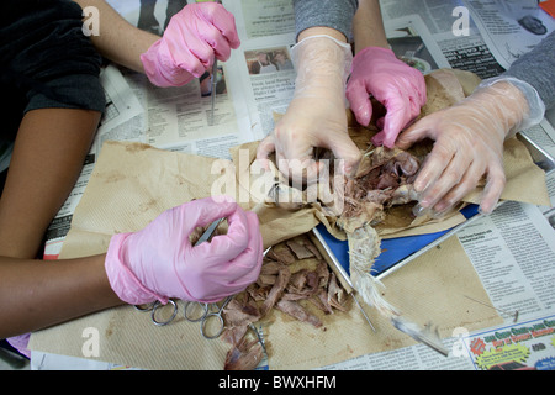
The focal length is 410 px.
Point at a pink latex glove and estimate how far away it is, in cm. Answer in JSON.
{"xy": [183, 261], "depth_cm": 39.4}
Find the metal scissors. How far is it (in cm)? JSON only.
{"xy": [170, 301], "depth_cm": 45.5}
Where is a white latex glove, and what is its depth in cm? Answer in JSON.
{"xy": [315, 112], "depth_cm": 46.3}
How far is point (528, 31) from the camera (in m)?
0.665
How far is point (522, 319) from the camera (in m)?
0.460
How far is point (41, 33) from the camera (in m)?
0.512
